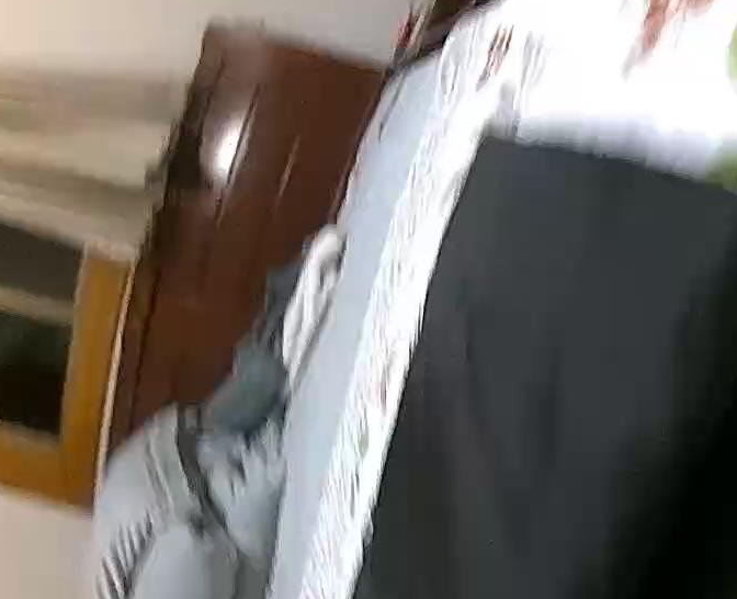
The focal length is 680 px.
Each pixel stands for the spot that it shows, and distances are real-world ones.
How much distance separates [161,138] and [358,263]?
43.05 inches

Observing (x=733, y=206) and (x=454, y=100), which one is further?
(x=454, y=100)

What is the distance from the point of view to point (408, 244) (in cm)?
63.6

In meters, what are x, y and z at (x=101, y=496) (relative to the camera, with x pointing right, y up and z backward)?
(-0.672, -0.437, -1.519)

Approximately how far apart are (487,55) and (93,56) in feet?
6.067

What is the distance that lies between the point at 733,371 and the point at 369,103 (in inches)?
75.48

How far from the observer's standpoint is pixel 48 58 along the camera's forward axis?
1958 mm

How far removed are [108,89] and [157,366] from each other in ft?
2.990

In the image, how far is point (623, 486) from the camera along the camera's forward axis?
117 millimetres

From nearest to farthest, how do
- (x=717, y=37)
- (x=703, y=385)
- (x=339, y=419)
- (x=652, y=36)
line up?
(x=703, y=385)
(x=717, y=37)
(x=652, y=36)
(x=339, y=419)

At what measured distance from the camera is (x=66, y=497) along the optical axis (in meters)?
2.323

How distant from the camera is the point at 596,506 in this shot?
0.125 meters

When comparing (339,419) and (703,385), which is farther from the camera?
(339,419)

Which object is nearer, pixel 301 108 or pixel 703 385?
pixel 703 385

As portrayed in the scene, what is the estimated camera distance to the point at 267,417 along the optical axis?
5.557 ft

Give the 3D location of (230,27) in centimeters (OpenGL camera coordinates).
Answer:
(-45.4, 85.6, -196.2)

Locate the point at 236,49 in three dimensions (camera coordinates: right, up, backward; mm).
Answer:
(-429, 779, -1966)

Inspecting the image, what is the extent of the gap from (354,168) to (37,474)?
164.0cm

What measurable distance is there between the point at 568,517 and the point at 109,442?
2.338 metres

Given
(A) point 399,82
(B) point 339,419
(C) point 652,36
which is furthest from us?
(A) point 399,82

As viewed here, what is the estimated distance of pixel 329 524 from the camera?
0.752 m

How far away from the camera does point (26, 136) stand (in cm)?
189.2

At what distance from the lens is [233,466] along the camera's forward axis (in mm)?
1558
